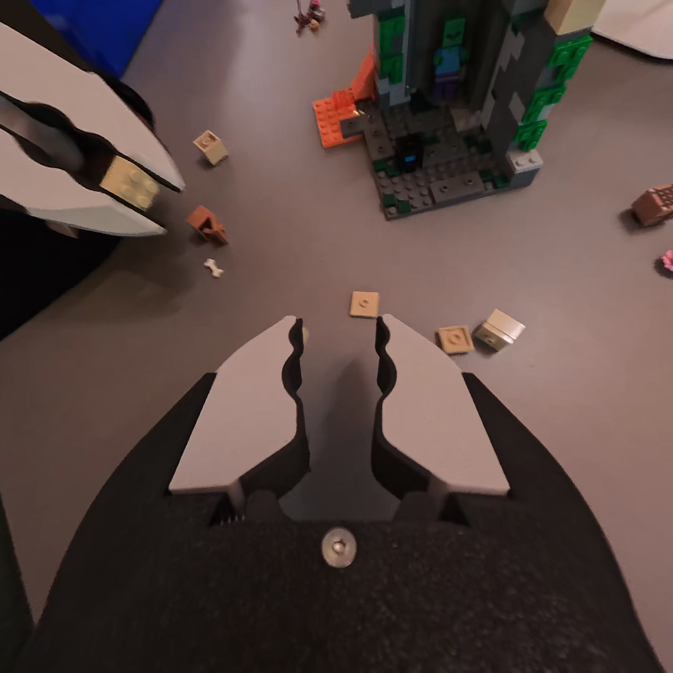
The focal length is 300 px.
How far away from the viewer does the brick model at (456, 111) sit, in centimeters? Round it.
around 22 centimeters
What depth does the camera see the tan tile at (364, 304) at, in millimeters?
around 186 millimeters
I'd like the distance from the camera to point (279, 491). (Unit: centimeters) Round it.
around 7 centimeters
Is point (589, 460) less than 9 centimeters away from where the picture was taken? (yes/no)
no
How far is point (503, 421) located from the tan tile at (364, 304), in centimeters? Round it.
around 12 centimeters
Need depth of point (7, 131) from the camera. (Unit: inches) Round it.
around 5 inches
